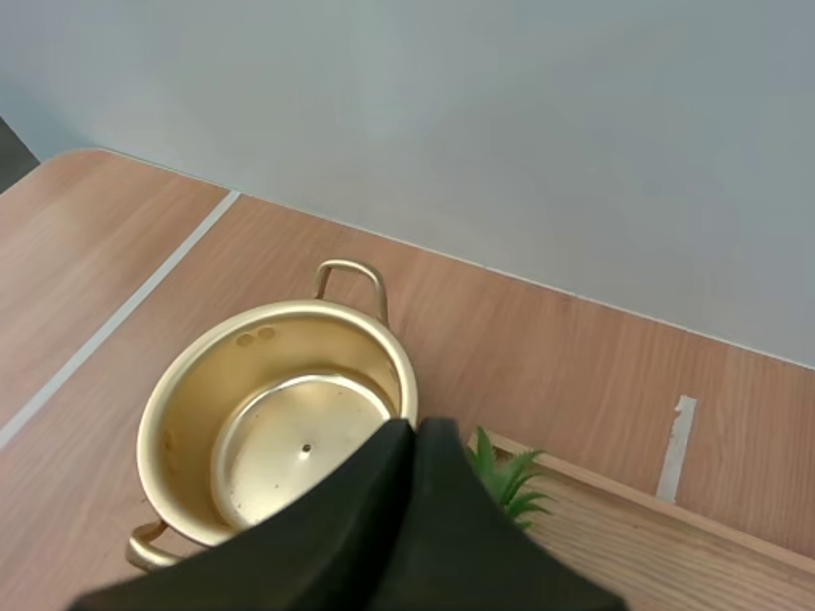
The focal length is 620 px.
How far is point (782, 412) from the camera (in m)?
0.44
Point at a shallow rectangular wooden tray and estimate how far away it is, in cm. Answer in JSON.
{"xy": [708, 588], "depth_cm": 35.8}
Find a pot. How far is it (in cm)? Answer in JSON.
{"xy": [285, 387], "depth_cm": 45.2}
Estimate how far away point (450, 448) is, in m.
0.10
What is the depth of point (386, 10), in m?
0.36
